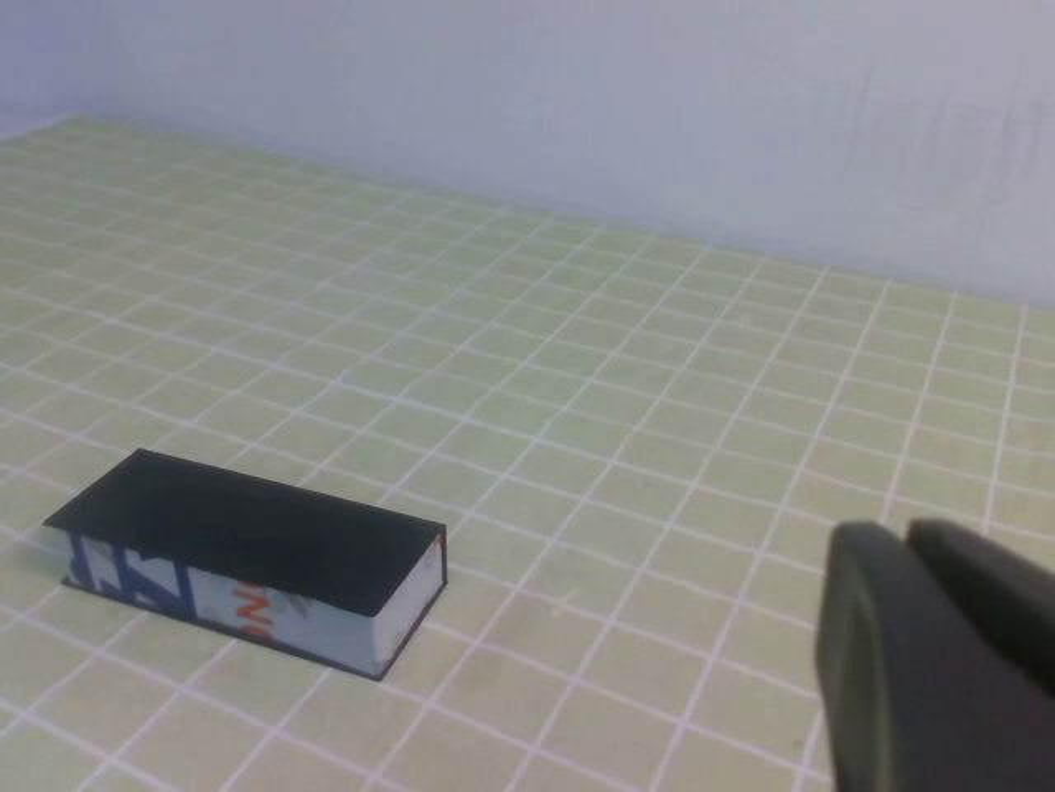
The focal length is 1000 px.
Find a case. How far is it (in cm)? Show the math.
Position in the image: (248, 561)
Edges: (72, 500), (428, 608)
Size in pixels = sqrt((428 - 72)**2 + (608 - 500)**2) = 372 px
Physical size ~ 17.4 cm
Depth = focal length * physical size / size in pixels = 1000 * 17.4 / 372 = 46.8 cm
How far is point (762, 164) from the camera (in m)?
0.795
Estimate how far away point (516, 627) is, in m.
0.480
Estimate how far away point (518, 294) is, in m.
0.802
